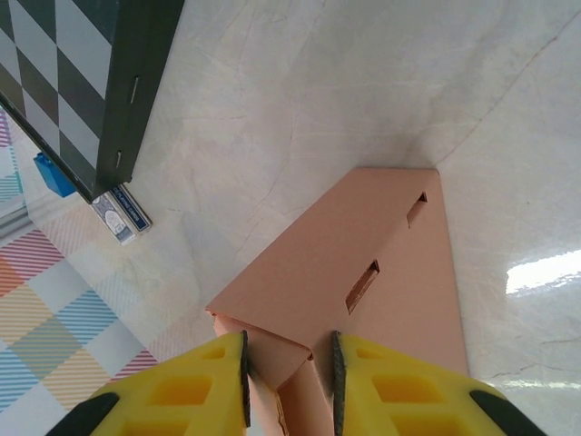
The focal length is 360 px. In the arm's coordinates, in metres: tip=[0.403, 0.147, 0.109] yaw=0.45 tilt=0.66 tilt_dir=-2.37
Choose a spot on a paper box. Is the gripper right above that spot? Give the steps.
Paper box: pixel (363, 263)
Going straight down, the gripper lands at: (292, 353)
Error right in the image: about 0.003 m
Error up in the image: about 0.008 m
Image right, in the arm's axes = (cos(yaw), sin(yaw)) = (cos(0.45), sin(0.45)) = (0.900, 0.435)
Image up, in the arm's axes = (-sin(yaw), cos(yaw)) = (-0.435, 0.900)
Move = error right * image right + error up * image up = 0.003 * (0.900, 0.435) + 0.008 * (-0.435, 0.900) = (-0.001, 0.009) m
New position = tip + move = (0.403, 0.147) + (-0.001, 0.009) = (0.402, 0.156) m
Length of the move = sqrt((-0.001)^2 + 0.009^2) = 0.009 m
Lined up (within 0.02 m)? 0.009 < 0.02, so yes
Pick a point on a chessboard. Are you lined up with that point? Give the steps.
Chessboard: pixel (73, 73)
Going straight down, the gripper lands at: (292, 353)
Error right in the image: about -0.193 m
Error up in the image: about 0.030 m
Image right, in the arm's axes = (cos(yaw), sin(yaw)) = (cos(0.45), sin(0.45)) = (0.900, 0.435)
Image up, in the arm's axes = (-sin(yaw), cos(yaw)) = (-0.435, 0.900)
Move = error right * image right + error up * image up = -0.193 * (0.900, 0.435) + 0.030 * (-0.435, 0.900) = (-0.187, -0.057) m
New position = tip + move = (0.403, 0.147) + (-0.187, -0.057) = (0.216, 0.090) m
Length of the move = sqrt((-0.187)^2 + (-0.057)^2) = 0.195 m
Lined up (within 0.02 m)? 0.195 >= 0.02, so no
